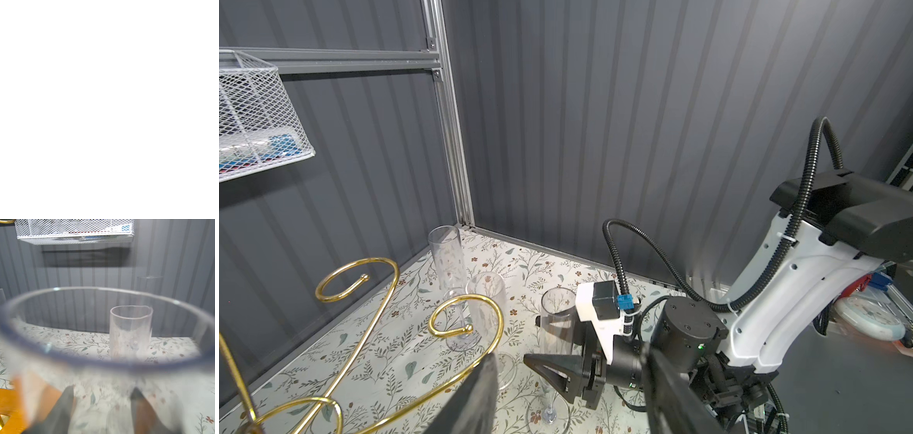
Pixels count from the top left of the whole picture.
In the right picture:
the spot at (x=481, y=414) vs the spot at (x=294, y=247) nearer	the spot at (x=481, y=414)
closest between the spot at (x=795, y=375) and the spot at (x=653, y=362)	the spot at (x=653, y=362)
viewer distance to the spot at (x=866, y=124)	45.7 centimeters
